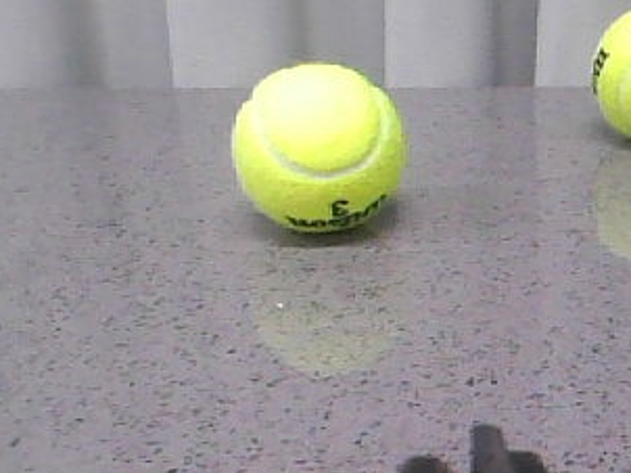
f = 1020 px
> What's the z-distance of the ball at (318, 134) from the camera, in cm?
38.3 centimetres.
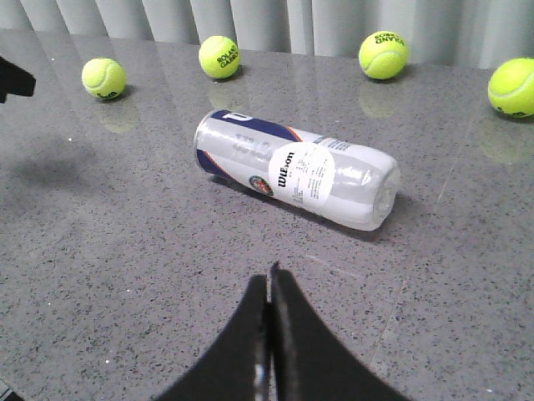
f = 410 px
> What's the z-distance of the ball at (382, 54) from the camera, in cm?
57.6 centimetres.
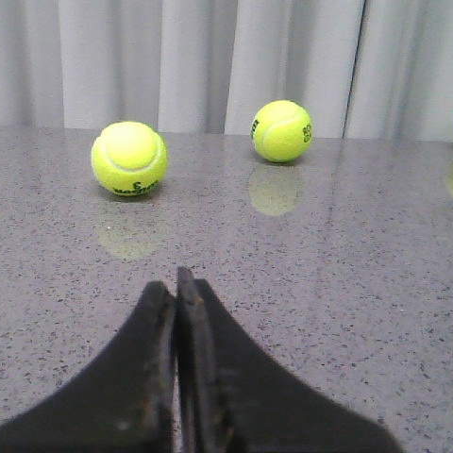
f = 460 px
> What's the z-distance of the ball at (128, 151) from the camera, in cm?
39.0 centimetres.
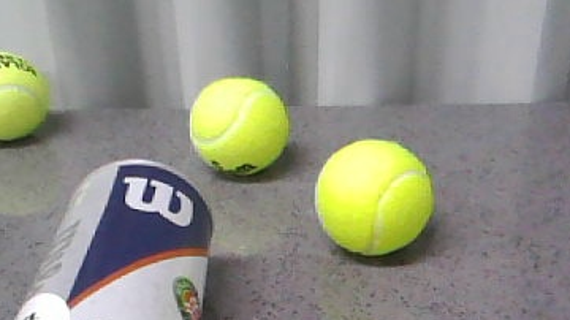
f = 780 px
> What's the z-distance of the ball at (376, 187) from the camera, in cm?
42.0 centimetres.
